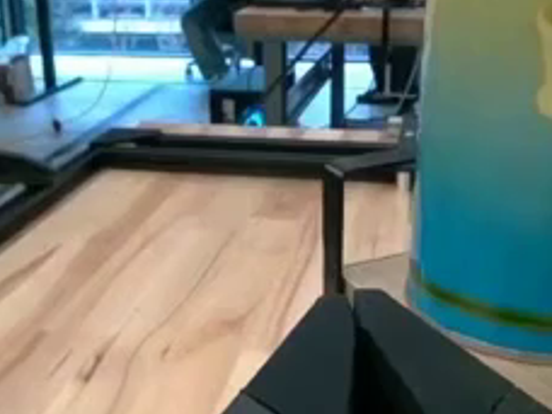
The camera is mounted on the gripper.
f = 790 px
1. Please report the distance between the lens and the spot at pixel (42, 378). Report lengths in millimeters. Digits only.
450
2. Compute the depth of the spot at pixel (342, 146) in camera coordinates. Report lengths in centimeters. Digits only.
82.7
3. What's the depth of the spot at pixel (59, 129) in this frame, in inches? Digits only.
162.3
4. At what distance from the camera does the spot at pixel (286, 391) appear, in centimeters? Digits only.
7.5
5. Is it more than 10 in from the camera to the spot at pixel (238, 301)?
Yes.
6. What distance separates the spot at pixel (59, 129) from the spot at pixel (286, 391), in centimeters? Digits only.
422.7
